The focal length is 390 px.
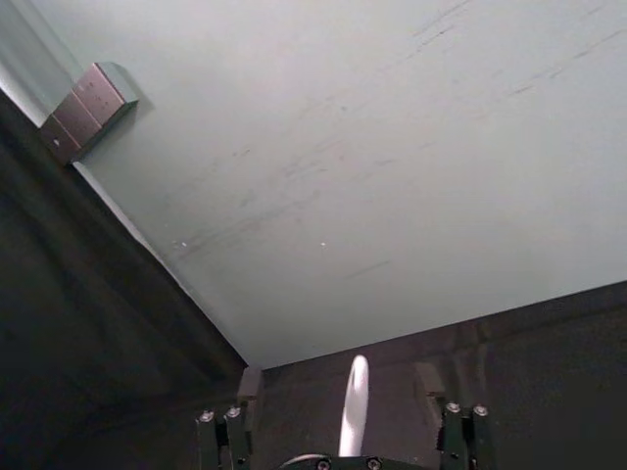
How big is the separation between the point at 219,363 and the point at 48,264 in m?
0.46

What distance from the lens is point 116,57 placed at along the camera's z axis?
2.378ft

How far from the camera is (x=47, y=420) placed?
0.80m

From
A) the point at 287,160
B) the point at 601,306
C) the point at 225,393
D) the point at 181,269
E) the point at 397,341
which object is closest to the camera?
the point at 601,306

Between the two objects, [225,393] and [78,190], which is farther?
[78,190]

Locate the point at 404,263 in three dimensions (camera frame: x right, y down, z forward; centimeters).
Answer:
(17.9, 5.6, 75.6)

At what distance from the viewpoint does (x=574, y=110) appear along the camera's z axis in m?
0.55

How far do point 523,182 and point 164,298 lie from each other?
80.4 centimetres

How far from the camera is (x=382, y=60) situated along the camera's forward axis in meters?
0.59

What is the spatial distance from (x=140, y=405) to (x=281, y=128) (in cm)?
57.3

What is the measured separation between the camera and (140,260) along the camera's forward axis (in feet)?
2.99

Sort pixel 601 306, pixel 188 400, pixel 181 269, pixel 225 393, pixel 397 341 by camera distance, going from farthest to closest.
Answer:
pixel 181 269
pixel 188 400
pixel 225 393
pixel 397 341
pixel 601 306

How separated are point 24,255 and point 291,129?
0.63 meters

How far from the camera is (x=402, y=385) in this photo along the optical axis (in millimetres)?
397

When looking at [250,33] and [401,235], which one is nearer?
[250,33]

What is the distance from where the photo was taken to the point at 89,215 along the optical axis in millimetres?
874

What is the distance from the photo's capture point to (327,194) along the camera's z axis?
73.2 cm

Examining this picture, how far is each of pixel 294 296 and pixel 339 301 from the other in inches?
4.19

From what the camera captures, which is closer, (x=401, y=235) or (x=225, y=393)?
(x=225, y=393)

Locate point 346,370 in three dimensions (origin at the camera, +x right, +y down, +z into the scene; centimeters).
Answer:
(4.0, 16.2, 46.1)

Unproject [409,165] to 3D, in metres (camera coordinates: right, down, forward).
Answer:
(0.166, -0.119, 0.660)

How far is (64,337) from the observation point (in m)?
0.84

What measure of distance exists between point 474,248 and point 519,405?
1.390 feet
